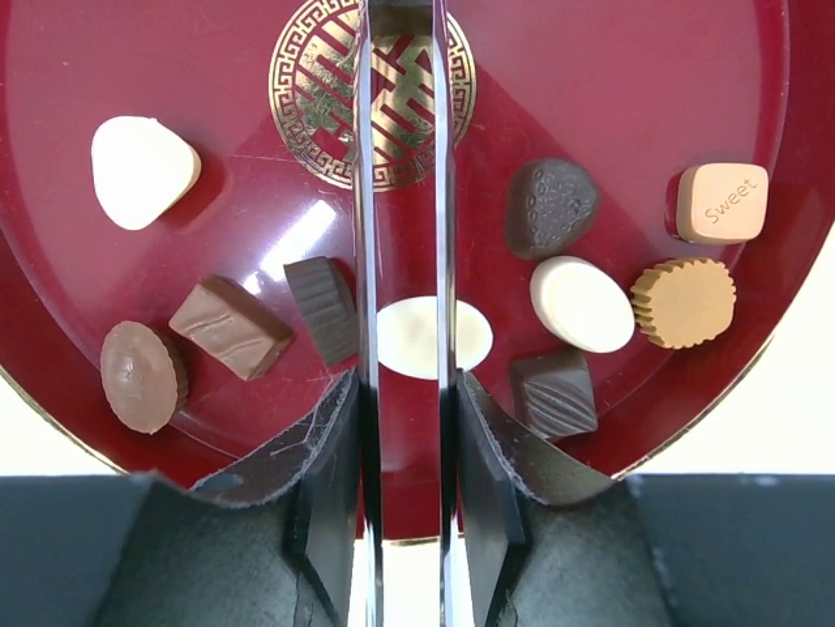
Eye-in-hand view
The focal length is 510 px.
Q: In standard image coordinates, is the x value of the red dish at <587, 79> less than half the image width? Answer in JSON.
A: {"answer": "no"}
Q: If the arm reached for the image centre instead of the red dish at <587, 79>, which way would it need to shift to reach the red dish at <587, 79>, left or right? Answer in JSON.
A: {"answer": "right"}
